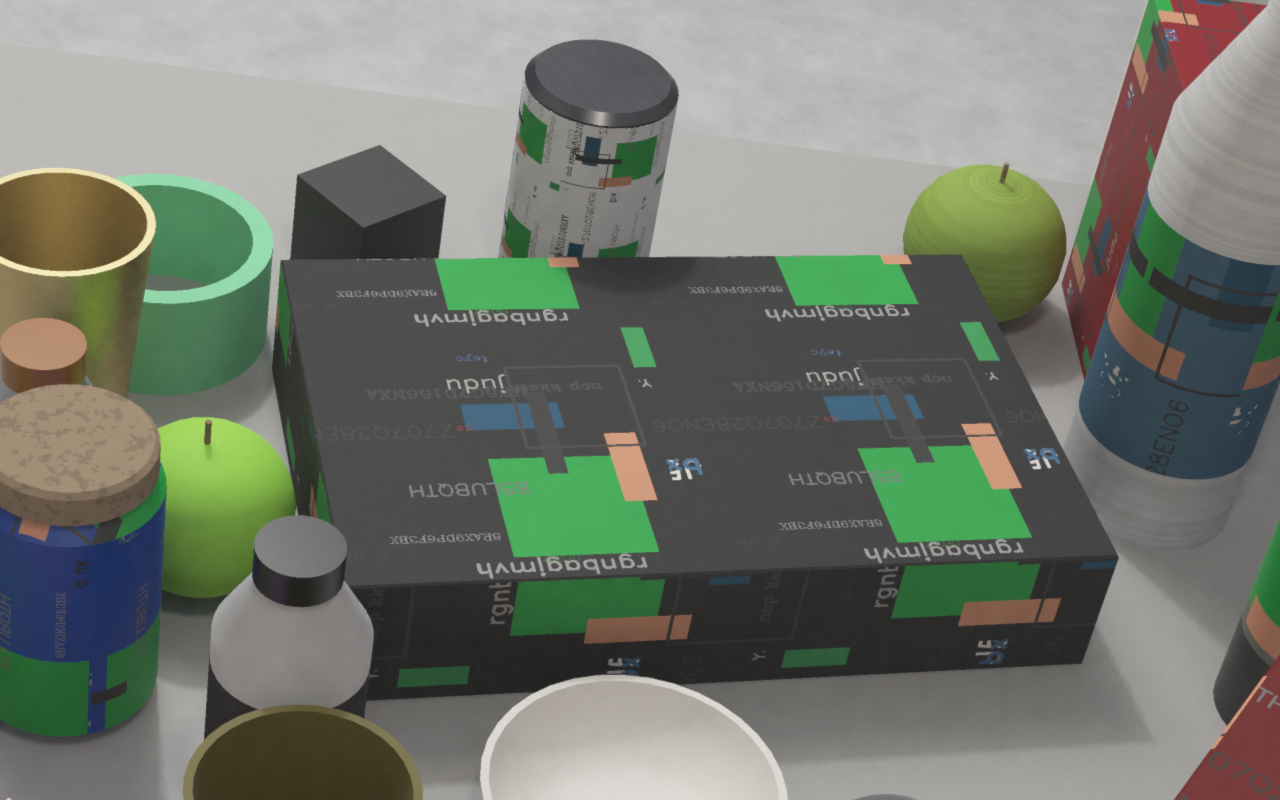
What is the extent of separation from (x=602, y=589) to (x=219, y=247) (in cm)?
28.0

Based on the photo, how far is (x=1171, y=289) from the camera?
1.04 meters

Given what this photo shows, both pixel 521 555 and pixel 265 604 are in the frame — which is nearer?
pixel 265 604

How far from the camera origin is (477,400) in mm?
1032

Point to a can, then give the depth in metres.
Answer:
[588, 153], 1.099 metres

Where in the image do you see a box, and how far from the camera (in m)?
[680, 470], 1.017 m

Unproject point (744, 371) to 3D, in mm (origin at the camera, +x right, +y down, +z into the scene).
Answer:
(42, -12, 1072)

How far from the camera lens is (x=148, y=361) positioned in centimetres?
108.6

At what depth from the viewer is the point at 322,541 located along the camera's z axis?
85.8cm

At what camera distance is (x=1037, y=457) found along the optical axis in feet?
3.47

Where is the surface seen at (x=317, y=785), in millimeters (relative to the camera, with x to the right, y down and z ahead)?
(-106, 126, 865)

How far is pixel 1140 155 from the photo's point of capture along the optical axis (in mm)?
1151

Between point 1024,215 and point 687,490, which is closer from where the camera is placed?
point 687,490

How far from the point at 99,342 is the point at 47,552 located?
0.14 metres

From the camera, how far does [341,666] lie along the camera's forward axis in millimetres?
864

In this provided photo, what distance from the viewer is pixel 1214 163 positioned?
3.305 ft

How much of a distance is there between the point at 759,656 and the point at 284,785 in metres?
0.22

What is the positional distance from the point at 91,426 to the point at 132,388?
0.20 m

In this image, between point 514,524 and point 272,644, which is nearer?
point 272,644
